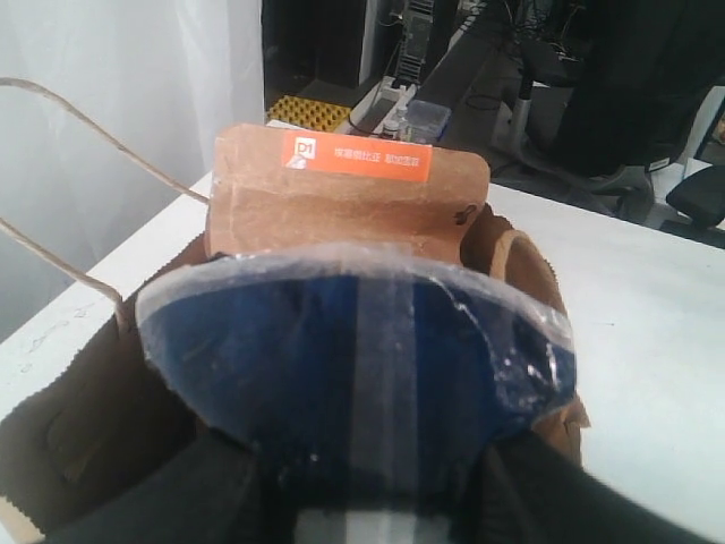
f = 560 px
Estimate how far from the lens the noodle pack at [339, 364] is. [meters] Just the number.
0.084
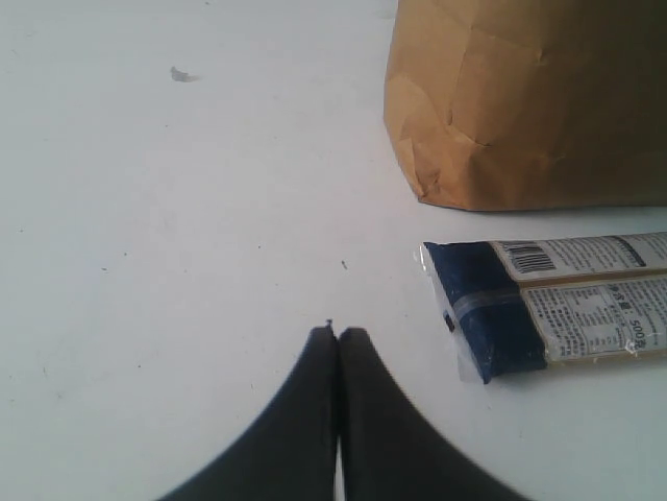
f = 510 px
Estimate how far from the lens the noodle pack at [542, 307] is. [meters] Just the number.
0.271
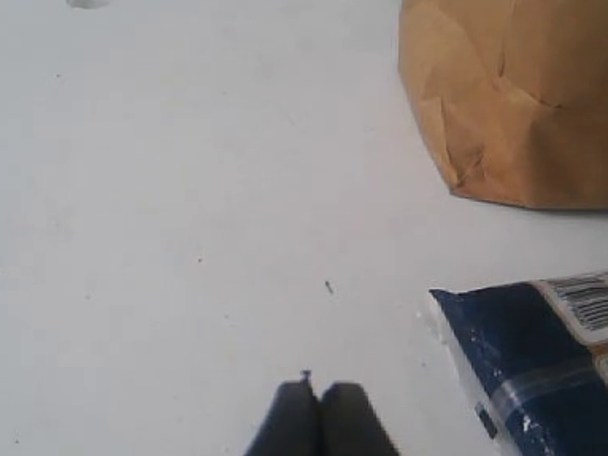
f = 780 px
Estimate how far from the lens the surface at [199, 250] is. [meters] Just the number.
0.333
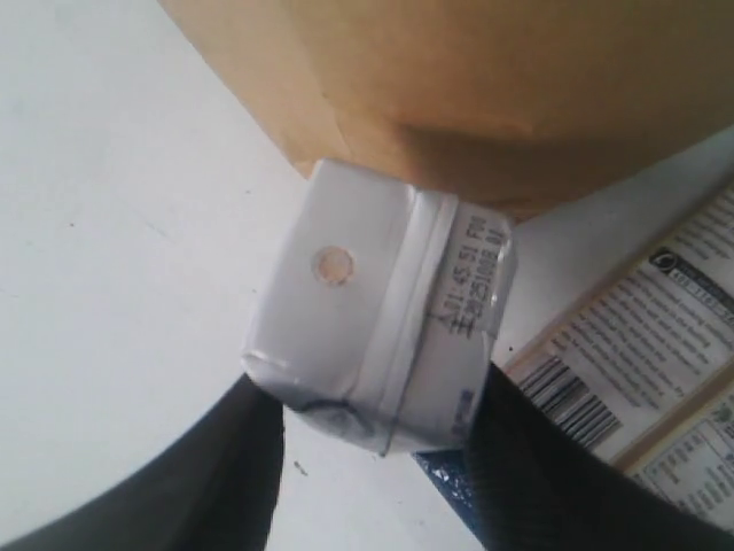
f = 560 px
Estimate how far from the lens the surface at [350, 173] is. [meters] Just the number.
0.097
